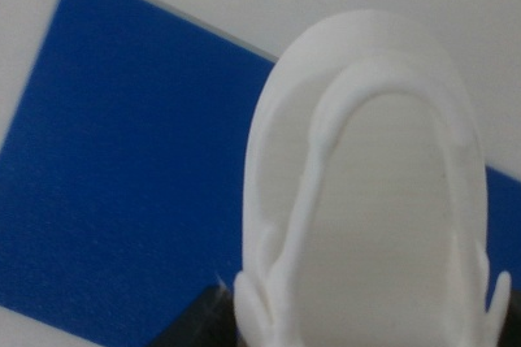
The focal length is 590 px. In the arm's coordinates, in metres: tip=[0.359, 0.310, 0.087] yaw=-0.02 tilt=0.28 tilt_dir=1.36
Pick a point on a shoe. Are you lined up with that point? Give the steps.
Shoe: pixel (368, 218)
Spot straight below the gripper: (359, 329)
Gap right in the picture ~ 0.004 m
Gap up in the picture ~ 0.021 m
Picture right, in the arm's axes = (cos(yaw), sin(yaw)) = (cos(-0.02), sin(-0.02)) = (1.000, -0.020)
Picture up, in the arm's axes = (-sin(yaw), cos(yaw)) = (0.020, 1.000)
Move = gap right * picture right + gap up * picture up = 0.004 * (1.000, -0.020) + 0.021 * (0.020, 1.000) = (0.004, 0.021) m
New position = tip + move = (0.359, 0.310) + (0.004, 0.021) = (0.363, 0.331) m
Length of the move = sqrt(0.004**2 + 0.021**2) = 0.021 m
Lined up (within 0.02 m)? 0.021 >= 0.02, so no
